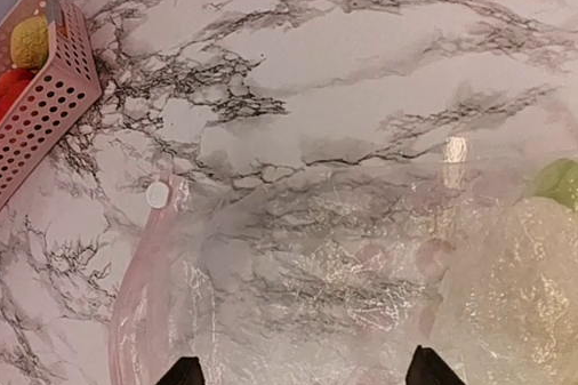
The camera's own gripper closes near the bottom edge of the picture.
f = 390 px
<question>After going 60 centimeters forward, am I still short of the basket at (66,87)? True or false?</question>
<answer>False</answer>
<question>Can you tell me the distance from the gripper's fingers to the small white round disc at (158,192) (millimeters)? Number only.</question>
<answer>160</answer>
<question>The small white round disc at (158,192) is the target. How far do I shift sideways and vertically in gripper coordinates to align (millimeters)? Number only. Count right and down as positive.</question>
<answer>[-84, 21]</answer>
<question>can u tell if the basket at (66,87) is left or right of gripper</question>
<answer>left</answer>
